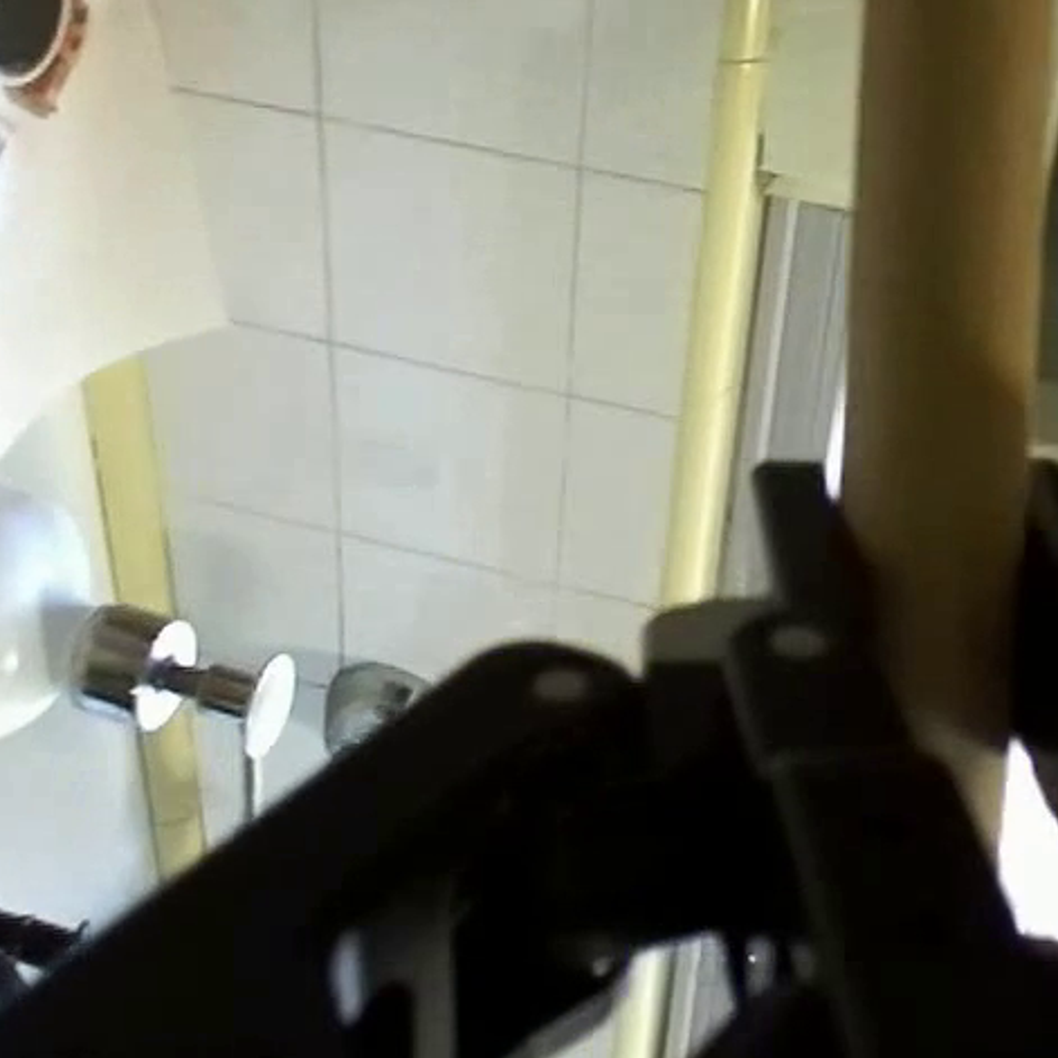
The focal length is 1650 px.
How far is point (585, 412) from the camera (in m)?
0.72
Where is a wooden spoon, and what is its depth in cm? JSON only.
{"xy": [964, 77], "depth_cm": 14.9}
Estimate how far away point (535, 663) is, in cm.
12.1
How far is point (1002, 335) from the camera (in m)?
0.15
